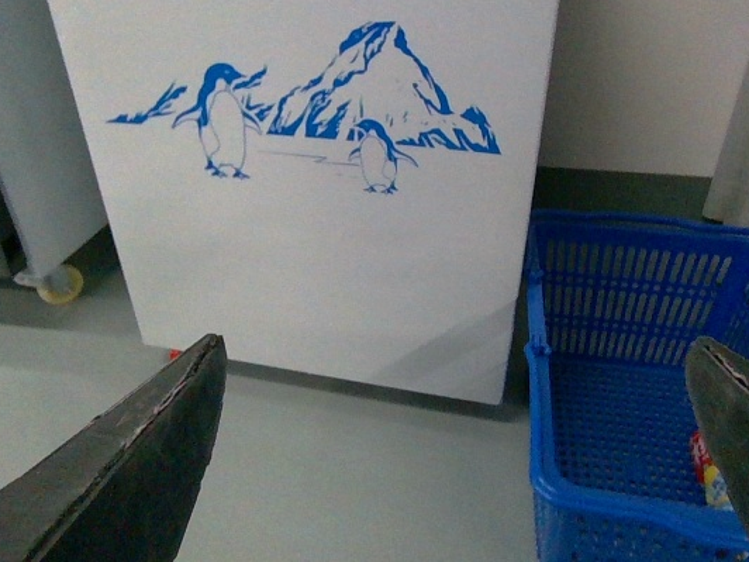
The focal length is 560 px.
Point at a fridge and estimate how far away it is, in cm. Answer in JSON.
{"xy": [310, 68], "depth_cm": 54.5}
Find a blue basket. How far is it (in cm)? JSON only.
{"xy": [625, 288], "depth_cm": 79.9}
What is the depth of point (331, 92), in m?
0.553
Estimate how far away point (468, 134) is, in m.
0.552
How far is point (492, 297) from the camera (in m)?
0.644
